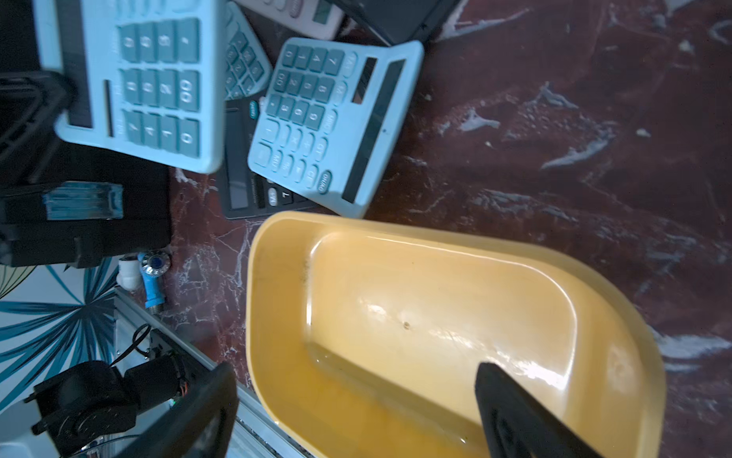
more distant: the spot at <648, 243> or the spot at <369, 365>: The spot at <369, 365>.
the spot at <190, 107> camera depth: 14 cm.
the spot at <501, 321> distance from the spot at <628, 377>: 7 cm.
